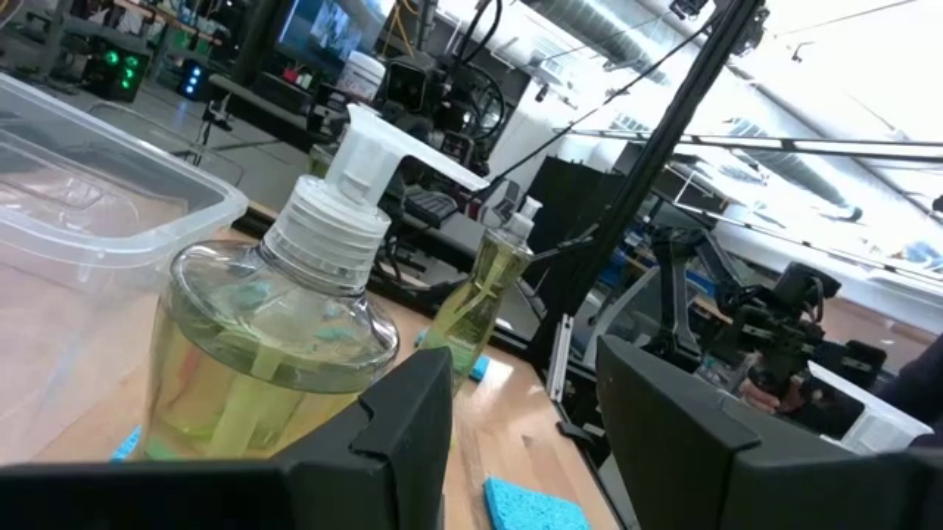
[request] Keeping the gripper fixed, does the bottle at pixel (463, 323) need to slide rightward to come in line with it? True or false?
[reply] true
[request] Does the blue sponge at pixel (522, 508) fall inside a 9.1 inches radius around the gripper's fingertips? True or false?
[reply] false
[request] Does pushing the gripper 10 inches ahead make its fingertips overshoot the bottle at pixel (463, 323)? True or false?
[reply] false
